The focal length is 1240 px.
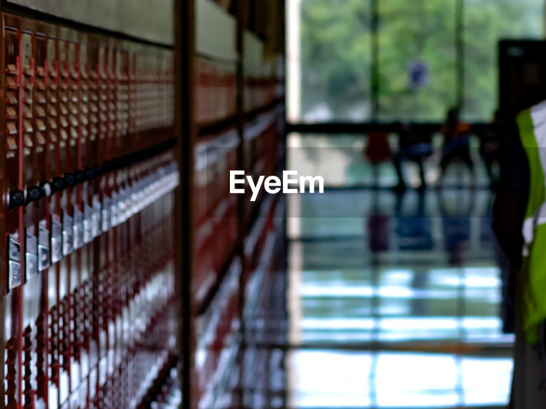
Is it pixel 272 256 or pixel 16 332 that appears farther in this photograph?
pixel 272 256

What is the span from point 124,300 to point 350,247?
303 inches

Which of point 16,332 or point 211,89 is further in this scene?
point 211,89

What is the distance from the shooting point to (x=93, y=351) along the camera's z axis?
9.22 feet

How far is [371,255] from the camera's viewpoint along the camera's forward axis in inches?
405

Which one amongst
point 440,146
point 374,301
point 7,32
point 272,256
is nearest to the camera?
point 7,32

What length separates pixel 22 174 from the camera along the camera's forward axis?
213cm

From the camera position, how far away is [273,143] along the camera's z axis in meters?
14.1

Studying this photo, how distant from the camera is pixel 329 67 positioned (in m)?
20.0

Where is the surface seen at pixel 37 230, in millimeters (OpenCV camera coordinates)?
(-421, 47, 2255)

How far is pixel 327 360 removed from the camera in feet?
19.7

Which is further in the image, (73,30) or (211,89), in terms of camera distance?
(211,89)

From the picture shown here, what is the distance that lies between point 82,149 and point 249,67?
262 inches

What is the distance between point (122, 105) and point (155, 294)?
2.61ft

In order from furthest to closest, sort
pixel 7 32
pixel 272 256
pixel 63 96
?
1. pixel 272 256
2. pixel 63 96
3. pixel 7 32

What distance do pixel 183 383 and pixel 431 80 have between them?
1613 centimetres

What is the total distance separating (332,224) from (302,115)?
22.9 ft

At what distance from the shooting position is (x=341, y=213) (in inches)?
565

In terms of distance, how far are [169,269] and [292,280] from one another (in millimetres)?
4658

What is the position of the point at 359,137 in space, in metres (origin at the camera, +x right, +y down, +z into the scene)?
(1.36, -1.06, 19.42)

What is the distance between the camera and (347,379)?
5579mm

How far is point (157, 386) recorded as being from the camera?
379cm

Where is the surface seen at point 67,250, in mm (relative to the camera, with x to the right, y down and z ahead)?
(-407, 92, 2487)
